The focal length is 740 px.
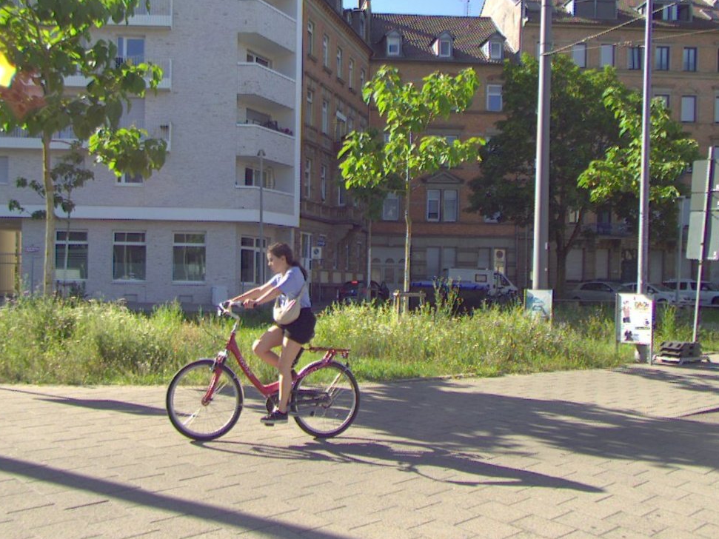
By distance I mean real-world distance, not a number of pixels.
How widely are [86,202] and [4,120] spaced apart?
2508cm

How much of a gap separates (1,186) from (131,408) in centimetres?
2933

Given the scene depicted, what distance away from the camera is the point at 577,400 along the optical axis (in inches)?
361

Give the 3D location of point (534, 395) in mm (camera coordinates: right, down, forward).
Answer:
(2093, 1482, 9255)

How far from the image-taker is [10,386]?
25.5ft

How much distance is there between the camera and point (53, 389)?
761 cm

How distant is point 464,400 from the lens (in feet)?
28.2

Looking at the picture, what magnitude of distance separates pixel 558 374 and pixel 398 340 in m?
2.53

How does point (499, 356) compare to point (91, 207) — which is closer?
point (499, 356)

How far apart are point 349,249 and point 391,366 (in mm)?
36475

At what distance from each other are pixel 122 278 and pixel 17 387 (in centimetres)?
2691

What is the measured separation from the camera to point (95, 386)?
26.2 feet

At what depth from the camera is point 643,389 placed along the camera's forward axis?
10.5 meters

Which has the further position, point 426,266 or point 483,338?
point 426,266

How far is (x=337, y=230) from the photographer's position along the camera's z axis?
142 ft

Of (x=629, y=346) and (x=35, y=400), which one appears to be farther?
(x=629, y=346)

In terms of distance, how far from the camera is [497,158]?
35.0m

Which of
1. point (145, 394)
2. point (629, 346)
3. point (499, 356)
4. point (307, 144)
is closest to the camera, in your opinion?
point (145, 394)

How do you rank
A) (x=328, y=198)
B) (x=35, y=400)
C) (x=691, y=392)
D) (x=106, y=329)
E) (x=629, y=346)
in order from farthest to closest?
1. (x=328, y=198)
2. (x=629, y=346)
3. (x=691, y=392)
4. (x=106, y=329)
5. (x=35, y=400)

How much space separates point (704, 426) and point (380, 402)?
3251 millimetres

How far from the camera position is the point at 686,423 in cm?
819

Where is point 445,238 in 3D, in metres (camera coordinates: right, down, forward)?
(5.64, -1.99, 50.97)

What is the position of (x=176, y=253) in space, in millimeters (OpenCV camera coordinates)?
(-9490, -817, 37228)
